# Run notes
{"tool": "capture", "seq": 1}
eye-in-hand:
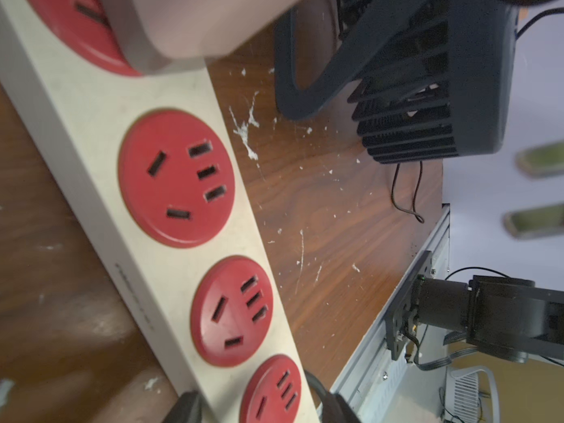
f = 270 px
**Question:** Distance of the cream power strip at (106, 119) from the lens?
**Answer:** around 6.7 centimeters

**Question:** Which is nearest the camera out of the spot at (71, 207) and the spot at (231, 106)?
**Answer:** the spot at (71, 207)

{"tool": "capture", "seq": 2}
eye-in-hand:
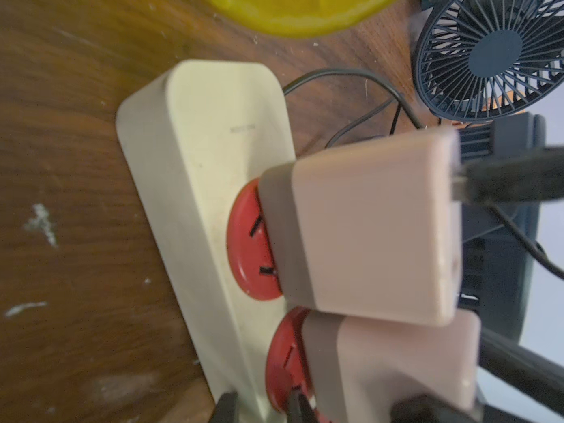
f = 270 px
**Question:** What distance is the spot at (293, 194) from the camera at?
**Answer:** around 8.0 centimeters

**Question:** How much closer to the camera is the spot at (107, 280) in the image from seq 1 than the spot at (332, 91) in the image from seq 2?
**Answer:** 8.6 centimeters

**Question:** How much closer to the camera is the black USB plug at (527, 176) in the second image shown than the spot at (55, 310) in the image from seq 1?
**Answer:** 2.0 centimeters

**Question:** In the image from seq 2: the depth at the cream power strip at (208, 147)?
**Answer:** around 7.6 centimeters

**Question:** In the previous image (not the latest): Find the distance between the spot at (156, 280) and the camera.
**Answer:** around 7.2 centimeters

